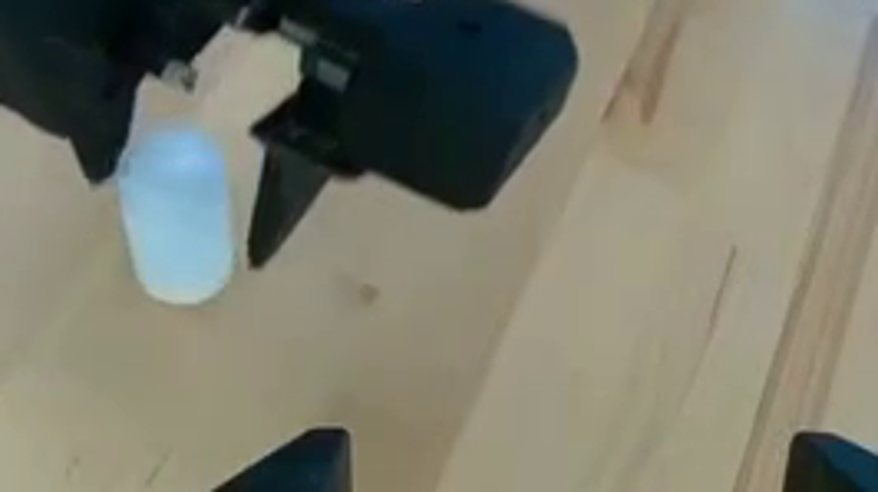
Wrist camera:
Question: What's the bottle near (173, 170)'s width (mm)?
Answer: 32

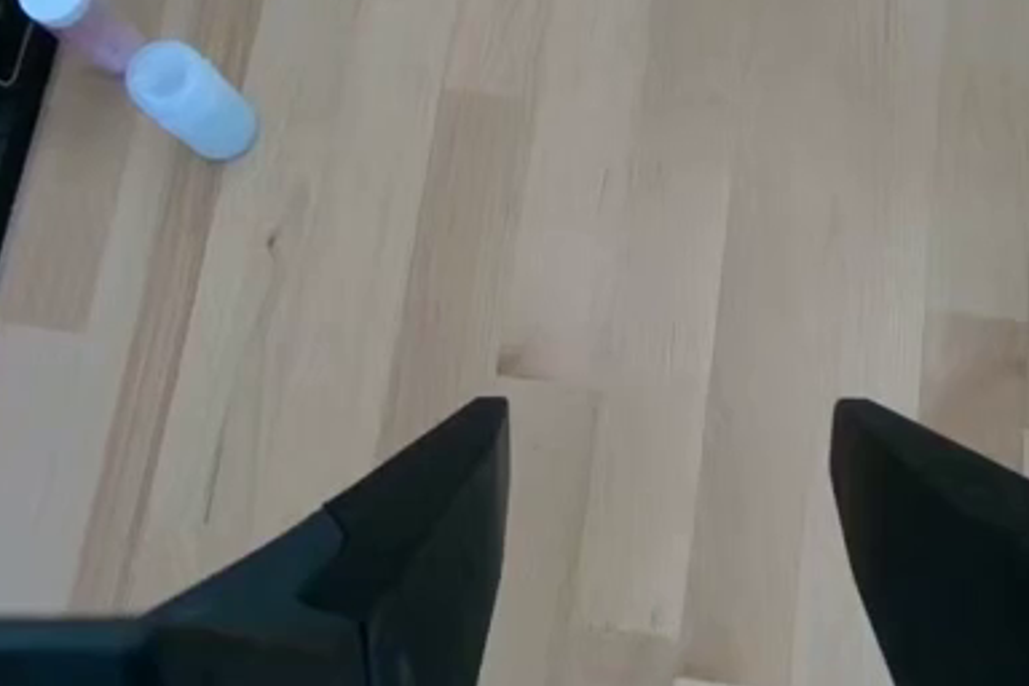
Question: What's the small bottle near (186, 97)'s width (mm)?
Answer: 31

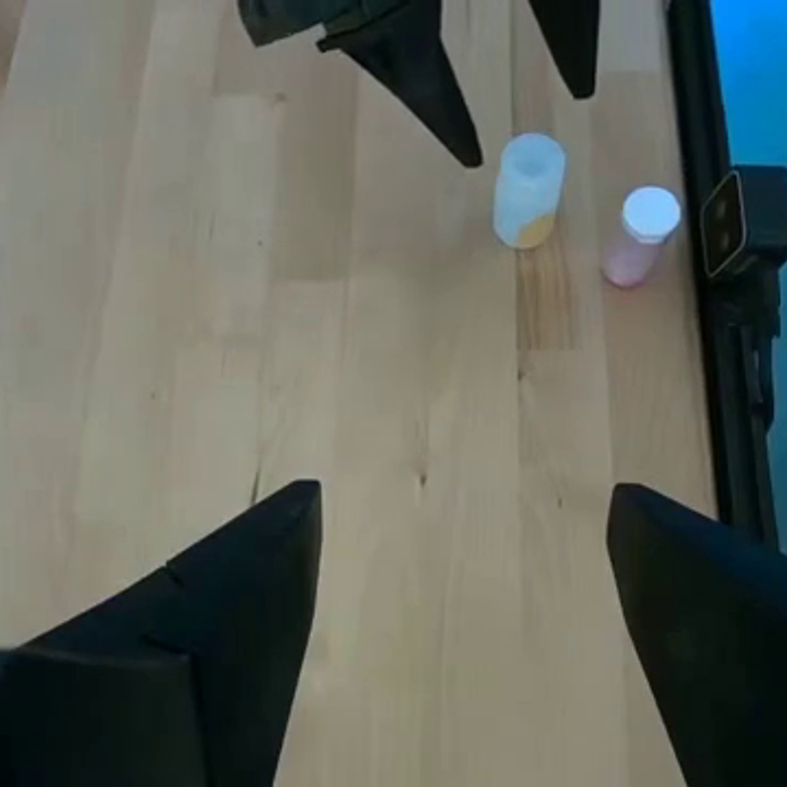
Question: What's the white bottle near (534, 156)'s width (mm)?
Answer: 32

